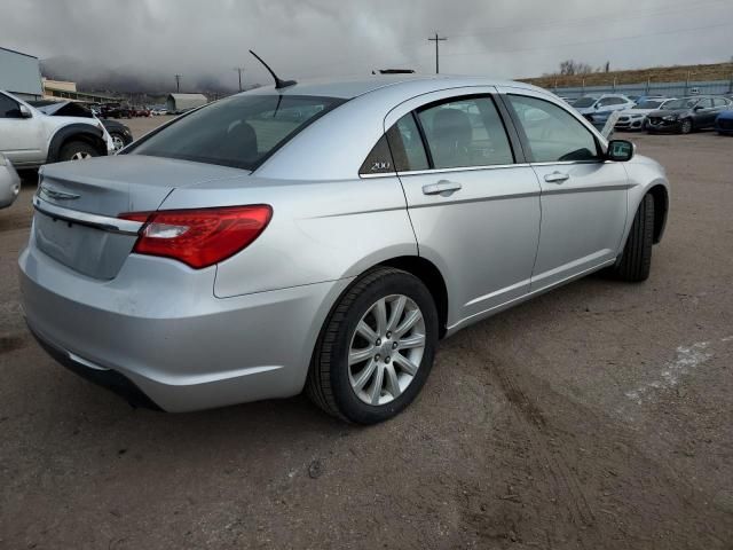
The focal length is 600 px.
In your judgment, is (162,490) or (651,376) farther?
(651,376)

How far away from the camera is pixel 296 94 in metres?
3.14

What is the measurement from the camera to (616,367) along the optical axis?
336 centimetres

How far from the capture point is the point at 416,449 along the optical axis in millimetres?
2617

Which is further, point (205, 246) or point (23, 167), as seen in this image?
point (23, 167)

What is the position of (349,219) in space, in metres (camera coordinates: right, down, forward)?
(-0.07, -0.23, 2.46)

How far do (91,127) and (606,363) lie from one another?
9110mm

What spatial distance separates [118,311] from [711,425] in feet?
8.57

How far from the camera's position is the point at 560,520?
2.19 m

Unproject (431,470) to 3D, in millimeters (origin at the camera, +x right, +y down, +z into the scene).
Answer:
(267, 806, 2477)

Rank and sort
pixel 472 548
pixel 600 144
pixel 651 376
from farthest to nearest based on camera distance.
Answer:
pixel 600 144 → pixel 651 376 → pixel 472 548

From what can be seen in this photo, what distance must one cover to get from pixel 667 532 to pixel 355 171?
181cm

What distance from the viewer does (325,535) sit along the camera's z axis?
83.5 inches

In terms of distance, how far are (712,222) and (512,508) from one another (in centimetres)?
603

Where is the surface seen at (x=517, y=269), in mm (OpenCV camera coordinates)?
(850, -29, 3387)

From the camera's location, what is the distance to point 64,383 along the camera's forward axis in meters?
3.19

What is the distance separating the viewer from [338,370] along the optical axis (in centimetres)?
251

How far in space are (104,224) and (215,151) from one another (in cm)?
71

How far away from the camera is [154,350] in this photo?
2137 millimetres

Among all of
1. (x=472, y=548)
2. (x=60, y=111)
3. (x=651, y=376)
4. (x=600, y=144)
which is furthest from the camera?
(x=60, y=111)

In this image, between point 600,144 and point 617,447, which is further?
point 600,144

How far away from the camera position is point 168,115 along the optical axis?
78.0 meters

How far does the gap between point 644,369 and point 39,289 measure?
3054 millimetres
